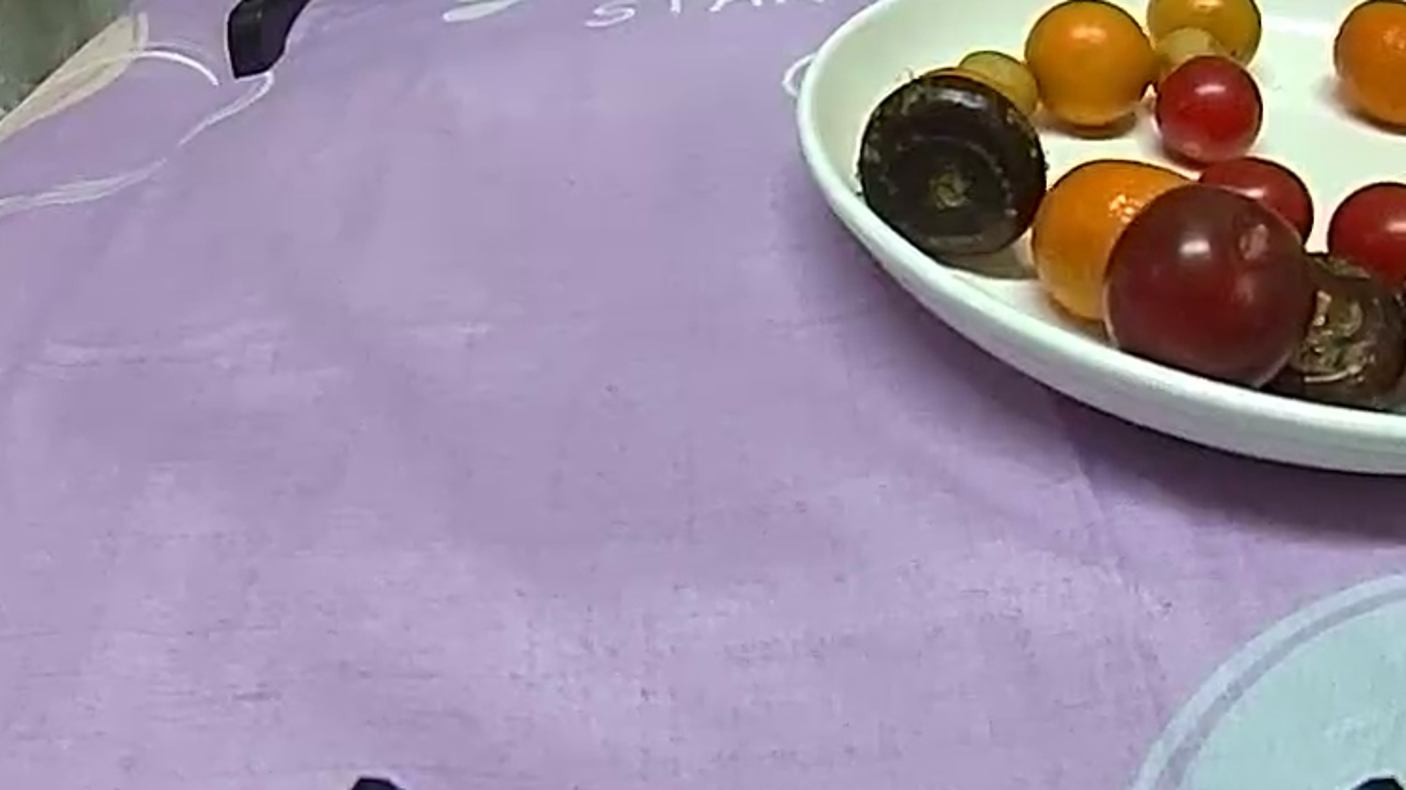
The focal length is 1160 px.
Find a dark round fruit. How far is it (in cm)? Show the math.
Position in the image: (949, 155)
Endpoints: (873, 112), (1033, 218)
Apparent size = sqrt((1033 - 873)**2 + (218 - 112)**2) = 192 px
Physical size ~ 4.3 cm
Depth = focal length * physical size / apparent size = 1160 * 4.3 / 192 = 26.0 cm
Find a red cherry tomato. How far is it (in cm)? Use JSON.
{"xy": [1390, 232], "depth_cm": 24.5}
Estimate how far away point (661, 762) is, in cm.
18.6
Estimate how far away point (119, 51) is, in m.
0.422
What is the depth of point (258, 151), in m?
0.345
